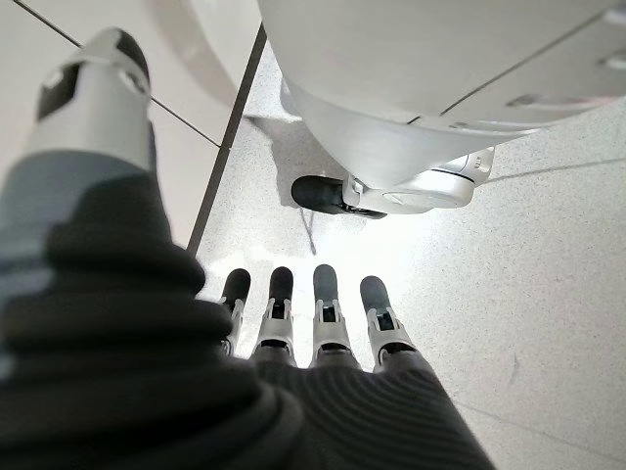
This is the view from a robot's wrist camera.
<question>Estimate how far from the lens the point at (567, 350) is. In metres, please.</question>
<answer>0.547 m</answer>
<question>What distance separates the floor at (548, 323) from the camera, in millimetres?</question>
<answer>551 mm</answer>
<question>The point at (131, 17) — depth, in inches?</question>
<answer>11.0 in</answer>
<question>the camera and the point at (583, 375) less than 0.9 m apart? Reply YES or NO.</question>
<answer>YES</answer>
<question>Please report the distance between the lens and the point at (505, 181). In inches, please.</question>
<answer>22.5 in</answer>
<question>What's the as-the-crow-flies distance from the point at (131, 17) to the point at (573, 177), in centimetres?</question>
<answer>71.2 cm</answer>
